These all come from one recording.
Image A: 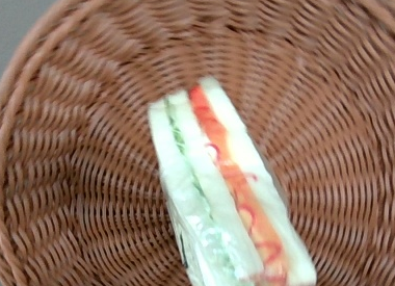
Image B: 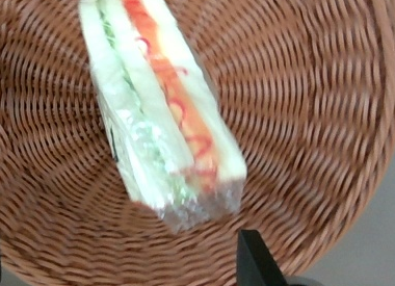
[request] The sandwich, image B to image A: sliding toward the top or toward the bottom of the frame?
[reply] Toward the bottom.
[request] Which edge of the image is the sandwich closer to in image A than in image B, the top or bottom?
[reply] Bottom.
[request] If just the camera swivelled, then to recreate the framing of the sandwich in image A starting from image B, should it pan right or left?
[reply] Left.
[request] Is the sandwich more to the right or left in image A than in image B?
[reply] Right.
